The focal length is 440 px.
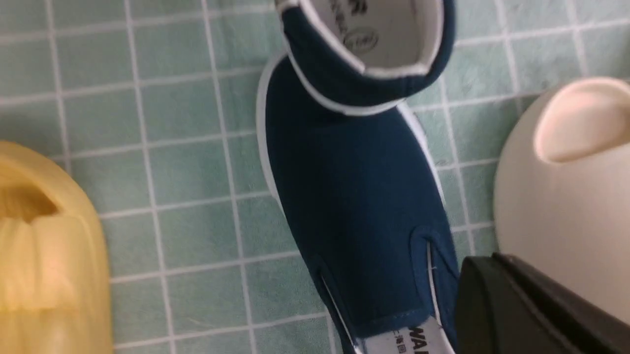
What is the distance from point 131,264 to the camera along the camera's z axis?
270 millimetres

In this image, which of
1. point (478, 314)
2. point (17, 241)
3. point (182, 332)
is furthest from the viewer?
point (182, 332)

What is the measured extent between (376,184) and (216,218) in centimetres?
10.2

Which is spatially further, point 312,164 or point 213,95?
point 213,95

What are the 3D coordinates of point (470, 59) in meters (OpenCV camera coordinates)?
(0.099, -0.080, 0.290)

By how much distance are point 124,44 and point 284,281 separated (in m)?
0.180

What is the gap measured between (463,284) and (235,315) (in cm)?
18.9

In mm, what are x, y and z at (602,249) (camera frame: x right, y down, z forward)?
(140, 33, 219)

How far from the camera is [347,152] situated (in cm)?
24.0

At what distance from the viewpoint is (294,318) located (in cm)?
27.2

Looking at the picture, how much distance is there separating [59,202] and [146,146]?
5.8cm

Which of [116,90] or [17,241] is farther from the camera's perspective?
[116,90]

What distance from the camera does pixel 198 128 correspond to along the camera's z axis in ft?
0.912

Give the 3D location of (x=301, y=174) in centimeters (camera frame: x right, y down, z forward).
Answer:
(-0.9, -0.5, 24.4)

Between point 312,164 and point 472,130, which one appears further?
point 472,130

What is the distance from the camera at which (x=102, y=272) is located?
26.0 centimetres

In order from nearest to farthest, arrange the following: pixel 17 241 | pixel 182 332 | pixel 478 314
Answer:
pixel 478 314 → pixel 17 241 → pixel 182 332

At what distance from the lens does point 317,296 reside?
274 mm

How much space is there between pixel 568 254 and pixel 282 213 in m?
0.159

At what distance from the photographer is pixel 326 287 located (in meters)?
0.247

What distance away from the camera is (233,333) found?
270 millimetres

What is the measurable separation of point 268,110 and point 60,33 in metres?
0.147

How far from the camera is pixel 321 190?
24.1 centimetres
